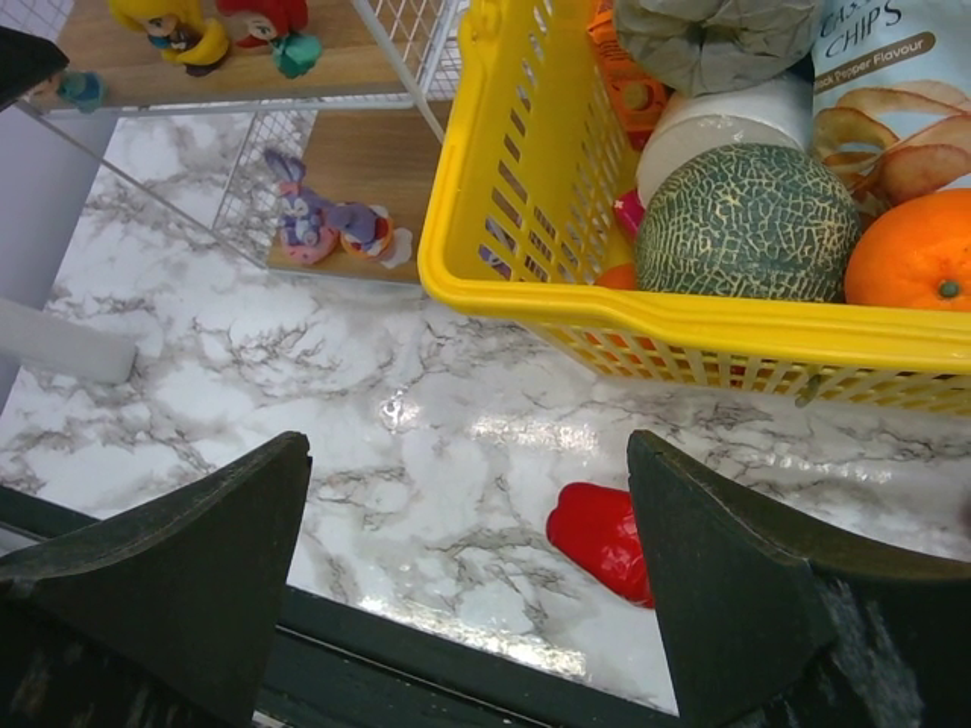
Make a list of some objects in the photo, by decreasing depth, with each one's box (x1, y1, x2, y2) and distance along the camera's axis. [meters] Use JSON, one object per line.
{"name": "purple rabbit figurine", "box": [264, 149, 338, 265], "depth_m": 0.552}
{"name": "white cylinder", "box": [0, 299, 137, 384], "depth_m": 0.540}
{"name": "orange snack packet", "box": [587, 0, 668, 150], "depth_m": 0.434}
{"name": "orange fruit", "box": [595, 262, 637, 290], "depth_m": 0.403}
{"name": "red bell pepper", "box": [546, 482, 654, 608], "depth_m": 0.378}
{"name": "white cylinder", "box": [637, 74, 812, 208], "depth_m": 0.339}
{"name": "yellow plastic basket", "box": [419, 0, 971, 416], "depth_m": 0.335}
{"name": "green melon", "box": [636, 144, 862, 302], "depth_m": 0.284}
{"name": "chips bag", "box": [813, 0, 971, 224], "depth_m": 0.277}
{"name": "orange fruit", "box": [845, 190, 971, 311], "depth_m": 0.241}

